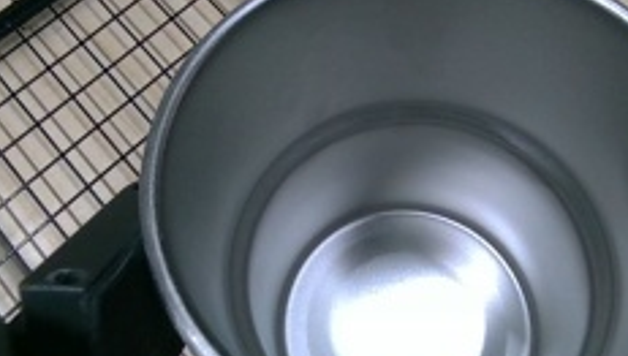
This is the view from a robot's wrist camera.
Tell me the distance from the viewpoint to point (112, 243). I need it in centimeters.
6.9 centimeters
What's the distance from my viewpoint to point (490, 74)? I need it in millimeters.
85 millimeters
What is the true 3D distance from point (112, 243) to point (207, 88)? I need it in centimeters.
2.1 centimeters
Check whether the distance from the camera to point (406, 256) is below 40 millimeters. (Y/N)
N
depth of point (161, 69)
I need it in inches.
7.3 inches
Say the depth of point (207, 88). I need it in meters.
0.073 meters
